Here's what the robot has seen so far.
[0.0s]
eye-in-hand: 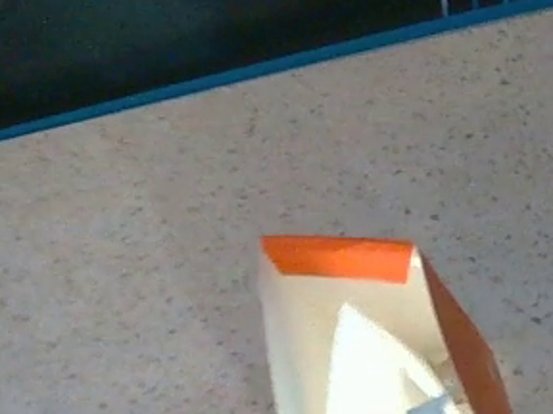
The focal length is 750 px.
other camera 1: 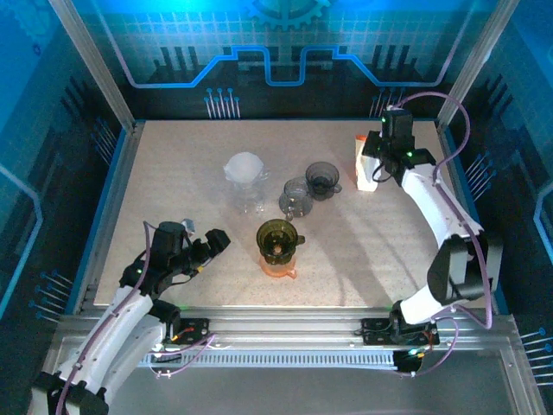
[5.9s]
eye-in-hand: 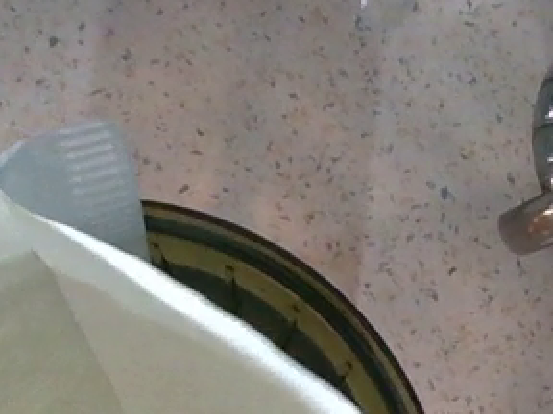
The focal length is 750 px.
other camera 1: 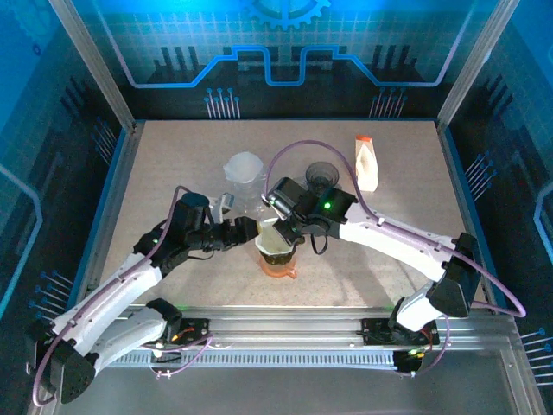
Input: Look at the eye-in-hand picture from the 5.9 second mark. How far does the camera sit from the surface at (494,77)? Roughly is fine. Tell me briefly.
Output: It's 0.29 m away.
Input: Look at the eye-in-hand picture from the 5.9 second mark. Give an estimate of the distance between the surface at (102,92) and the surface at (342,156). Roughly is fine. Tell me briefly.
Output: My estimate is 0.09 m.
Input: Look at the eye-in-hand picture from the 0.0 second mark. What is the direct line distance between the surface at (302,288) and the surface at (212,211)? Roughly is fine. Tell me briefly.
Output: Just about 0.18 m.
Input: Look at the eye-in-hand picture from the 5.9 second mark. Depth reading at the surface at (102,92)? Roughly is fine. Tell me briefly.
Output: Around 0.29 m.
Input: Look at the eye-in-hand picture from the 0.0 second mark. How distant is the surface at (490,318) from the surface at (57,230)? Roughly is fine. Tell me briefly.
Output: 0.24 m or so.
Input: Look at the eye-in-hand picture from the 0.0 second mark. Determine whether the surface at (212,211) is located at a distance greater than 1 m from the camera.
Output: no
